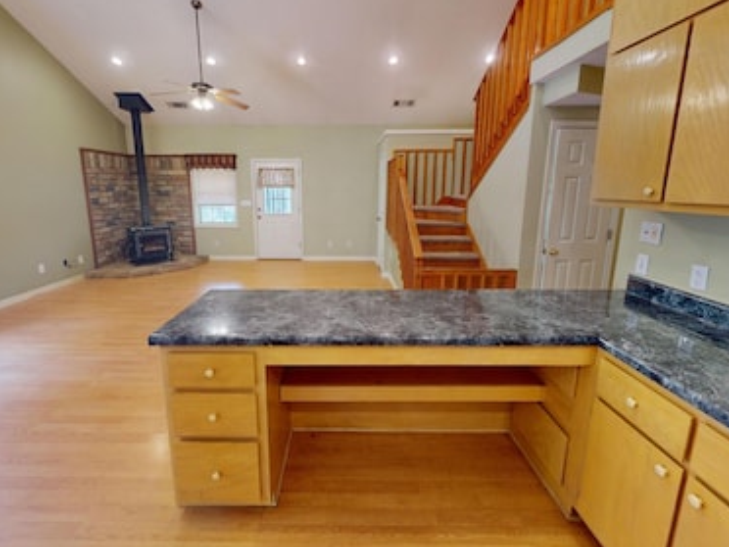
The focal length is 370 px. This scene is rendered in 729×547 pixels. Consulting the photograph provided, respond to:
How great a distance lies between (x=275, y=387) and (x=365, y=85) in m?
5.00

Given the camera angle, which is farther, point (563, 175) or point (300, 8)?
point (300, 8)

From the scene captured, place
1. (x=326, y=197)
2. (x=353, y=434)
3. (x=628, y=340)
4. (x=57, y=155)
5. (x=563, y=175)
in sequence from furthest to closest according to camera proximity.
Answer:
(x=326, y=197), (x=57, y=155), (x=563, y=175), (x=353, y=434), (x=628, y=340)

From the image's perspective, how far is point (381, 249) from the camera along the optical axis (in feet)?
20.9

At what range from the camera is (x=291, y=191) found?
22.4ft

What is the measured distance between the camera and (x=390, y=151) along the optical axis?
576 cm

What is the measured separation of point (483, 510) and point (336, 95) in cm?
553

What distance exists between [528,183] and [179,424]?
115 inches

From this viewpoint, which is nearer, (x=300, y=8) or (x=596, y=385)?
(x=596, y=385)

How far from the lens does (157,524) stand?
166 cm

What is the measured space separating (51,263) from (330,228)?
14.1 feet

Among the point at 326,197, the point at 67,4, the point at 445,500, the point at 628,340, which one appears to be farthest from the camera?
the point at 326,197

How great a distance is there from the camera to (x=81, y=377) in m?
2.77

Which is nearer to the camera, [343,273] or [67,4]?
[67,4]

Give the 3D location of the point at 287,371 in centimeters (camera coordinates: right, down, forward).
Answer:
(-39, 46, 181)

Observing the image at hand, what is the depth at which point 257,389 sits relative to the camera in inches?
60.0

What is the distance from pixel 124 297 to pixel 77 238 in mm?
1618

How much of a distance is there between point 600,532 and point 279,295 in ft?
5.42

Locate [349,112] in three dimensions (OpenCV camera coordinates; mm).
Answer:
(-289, -2766, 6160)

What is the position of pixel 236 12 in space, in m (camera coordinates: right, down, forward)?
(-1.50, -3.02, 3.99)

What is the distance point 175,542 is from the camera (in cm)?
159

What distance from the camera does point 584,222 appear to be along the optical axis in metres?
3.27

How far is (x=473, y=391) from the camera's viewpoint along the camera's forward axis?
174 centimetres
